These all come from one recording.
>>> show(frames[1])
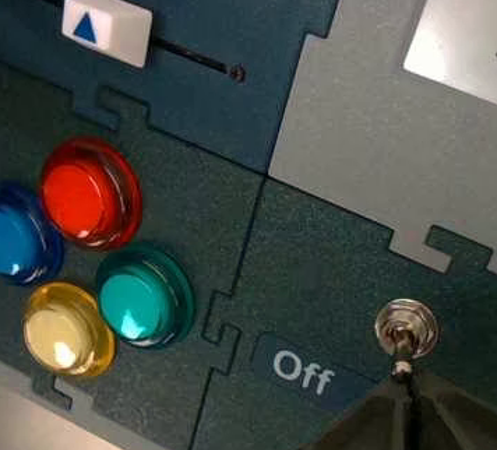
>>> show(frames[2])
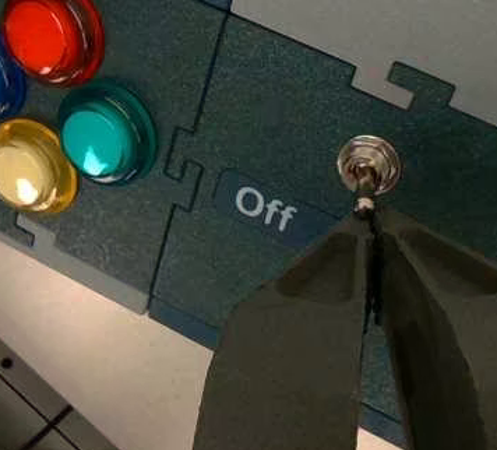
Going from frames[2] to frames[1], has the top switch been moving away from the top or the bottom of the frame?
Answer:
The top.
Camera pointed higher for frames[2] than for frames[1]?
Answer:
No.
